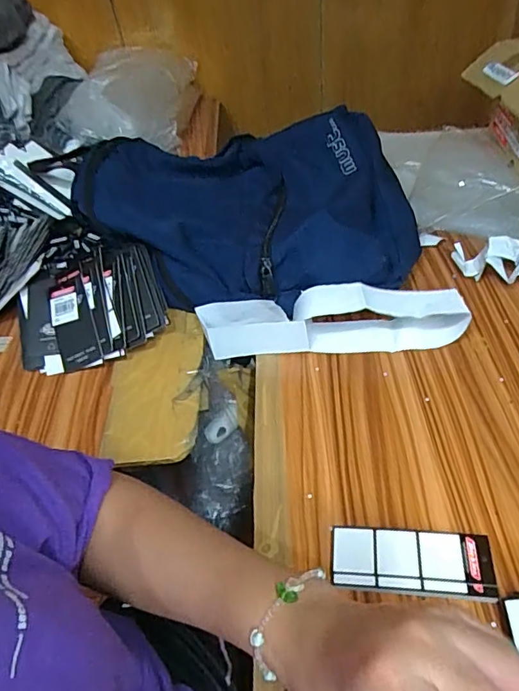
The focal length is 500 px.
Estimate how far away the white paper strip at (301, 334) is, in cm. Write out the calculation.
Edge pixels: (201, 327), (472, 315)
Actual span ≈ 29.7 cm
Apparent span = √((472 − 201)² + (327 − 315)²) = 271 px
Distance = focal length × actual span / apparent span = 500 × 29.7 / 271 = 54.8 cm
